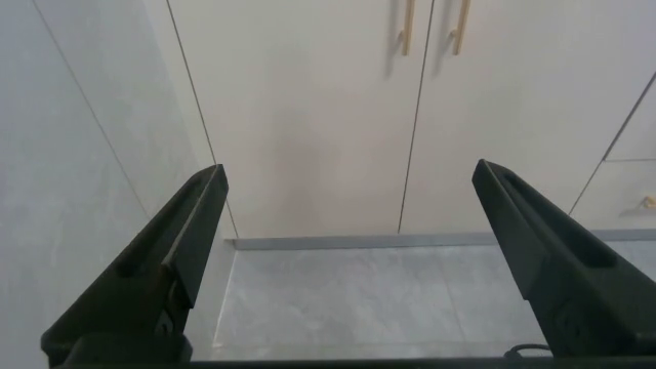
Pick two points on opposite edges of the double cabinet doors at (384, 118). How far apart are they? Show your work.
Real span ≈ 84.1 cm
Endpoints: (204, 118), (623, 118)
Span in pixels = 623 − 204 = 419 px
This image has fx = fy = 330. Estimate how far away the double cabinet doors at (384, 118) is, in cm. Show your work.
Depth = focal length × real span / span in pixels = 330 × 84.1 / 419 = 66.2 cm
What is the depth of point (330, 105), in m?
0.62
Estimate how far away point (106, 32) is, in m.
0.42
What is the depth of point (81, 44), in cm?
37.7
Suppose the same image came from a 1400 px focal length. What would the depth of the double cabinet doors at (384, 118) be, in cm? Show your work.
Depth = focal length × real span / span in pixels = 1400 × 84.1 / 419 = 281.0 cm
